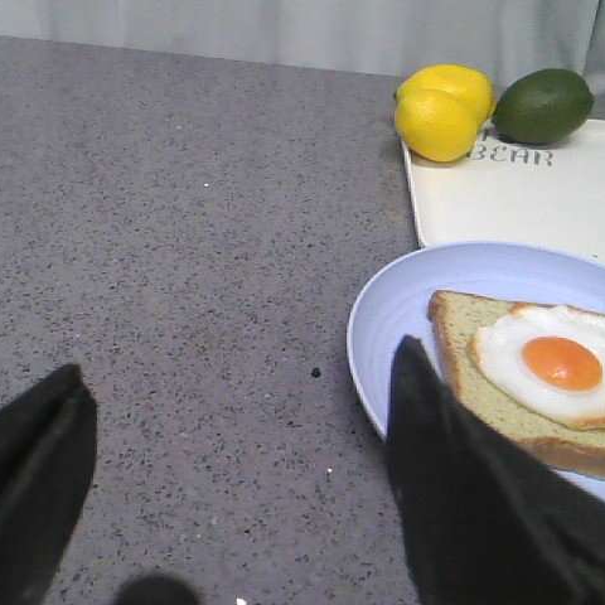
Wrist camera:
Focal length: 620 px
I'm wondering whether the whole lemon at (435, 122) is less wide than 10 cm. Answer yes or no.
Yes.

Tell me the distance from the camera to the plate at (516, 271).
That's 41.9 cm.

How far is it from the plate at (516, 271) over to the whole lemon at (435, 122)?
They're about 16.5 cm apart.

